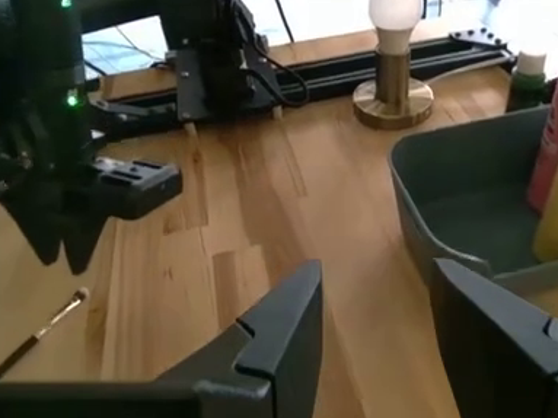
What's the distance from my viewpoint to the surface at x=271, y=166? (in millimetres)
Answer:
513 millimetres.
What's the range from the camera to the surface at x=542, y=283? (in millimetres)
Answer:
331 millimetres.
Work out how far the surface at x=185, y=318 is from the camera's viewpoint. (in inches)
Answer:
15.3 inches.
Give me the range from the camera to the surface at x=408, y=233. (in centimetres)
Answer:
37.0 centimetres.
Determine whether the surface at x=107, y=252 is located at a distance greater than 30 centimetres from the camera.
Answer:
Yes.
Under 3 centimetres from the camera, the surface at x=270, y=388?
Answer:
No.
